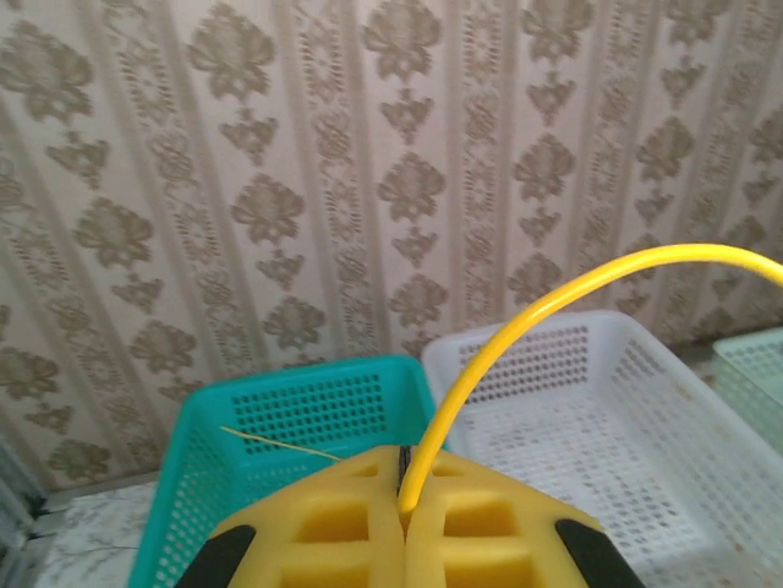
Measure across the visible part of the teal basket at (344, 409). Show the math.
True size ≈ 28.5 cm
Opposite edges: (152, 507), (409, 357)
Apparent size = sqrt((409 - 152)^2 + (507 - 357)^2) = 298 px
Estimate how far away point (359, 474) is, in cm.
7.9
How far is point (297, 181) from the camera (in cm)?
44.7
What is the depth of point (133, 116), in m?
0.39
